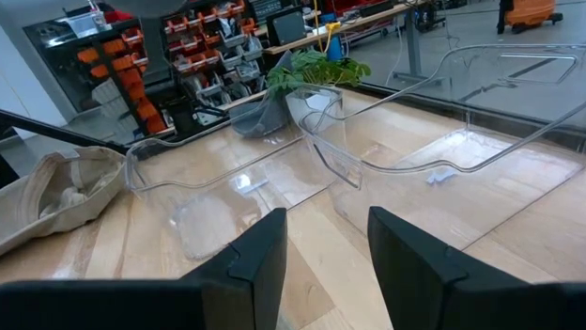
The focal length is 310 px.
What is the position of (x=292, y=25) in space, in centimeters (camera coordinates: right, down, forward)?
(-0.3, -112.6, 243.8)

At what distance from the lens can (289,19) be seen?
241.2cm

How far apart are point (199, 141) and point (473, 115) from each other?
54.6cm

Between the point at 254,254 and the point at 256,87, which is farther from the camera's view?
the point at 256,87

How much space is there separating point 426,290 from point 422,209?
10.05 inches

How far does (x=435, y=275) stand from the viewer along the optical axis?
0.200 ft

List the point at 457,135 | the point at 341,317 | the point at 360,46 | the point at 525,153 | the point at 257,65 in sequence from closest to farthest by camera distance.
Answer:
the point at 341,317, the point at 525,153, the point at 457,135, the point at 257,65, the point at 360,46

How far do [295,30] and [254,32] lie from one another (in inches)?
13.26

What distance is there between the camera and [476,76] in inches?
16.50

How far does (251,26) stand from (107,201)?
2239 millimetres

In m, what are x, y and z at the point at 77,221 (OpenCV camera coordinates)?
(-0.341, 0.089, 0.473)

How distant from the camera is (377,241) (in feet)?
0.301

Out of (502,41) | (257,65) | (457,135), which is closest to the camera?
(457,135)

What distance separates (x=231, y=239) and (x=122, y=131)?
303.5 centimetres

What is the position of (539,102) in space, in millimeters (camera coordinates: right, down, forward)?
(289, -73, 346)

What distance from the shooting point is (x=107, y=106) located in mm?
2812

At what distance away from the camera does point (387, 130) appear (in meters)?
0.473

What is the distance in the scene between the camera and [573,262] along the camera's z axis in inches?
8.20

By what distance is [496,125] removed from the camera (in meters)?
0.384

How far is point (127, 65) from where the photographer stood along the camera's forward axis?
266.2 cm

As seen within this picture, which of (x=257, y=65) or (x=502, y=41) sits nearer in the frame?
(x=257, y=65)

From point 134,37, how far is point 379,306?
8.883ft

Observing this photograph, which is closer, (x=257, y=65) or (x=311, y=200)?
(x=311, y=200)
